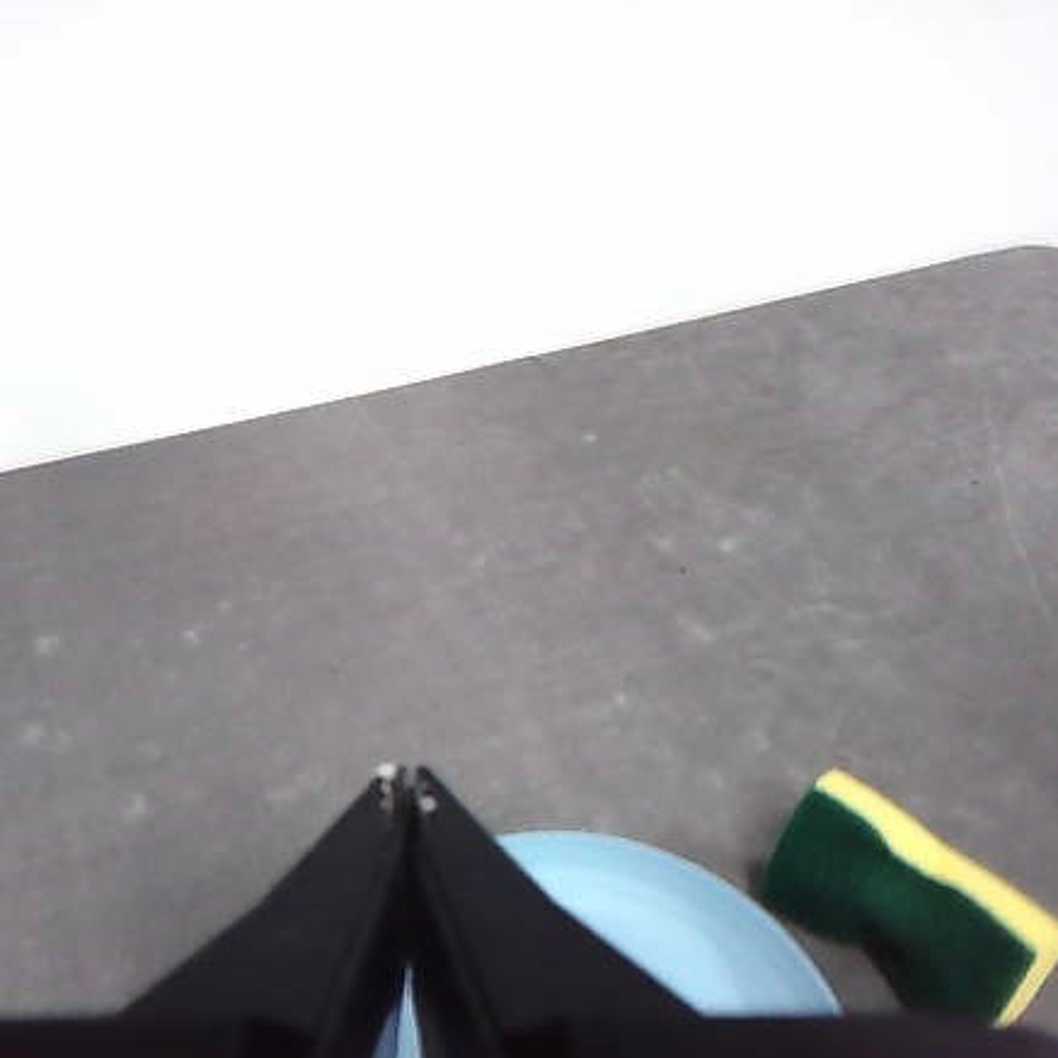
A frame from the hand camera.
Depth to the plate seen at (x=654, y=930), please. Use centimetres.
46.9

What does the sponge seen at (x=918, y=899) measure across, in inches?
2.3

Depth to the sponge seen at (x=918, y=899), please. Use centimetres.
43.5

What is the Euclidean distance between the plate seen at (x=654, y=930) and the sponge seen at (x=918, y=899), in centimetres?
10.4

